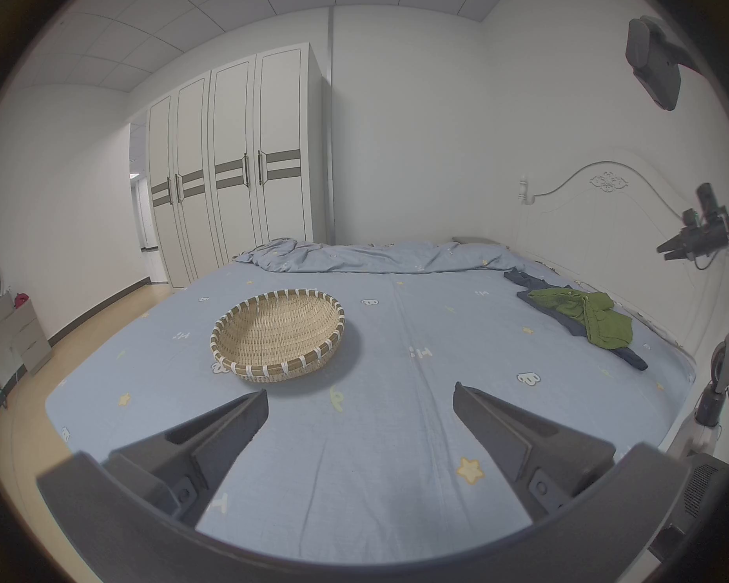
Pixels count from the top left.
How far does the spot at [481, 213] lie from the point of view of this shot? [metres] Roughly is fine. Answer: 1.78 metres
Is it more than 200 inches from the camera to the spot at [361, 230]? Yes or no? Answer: No
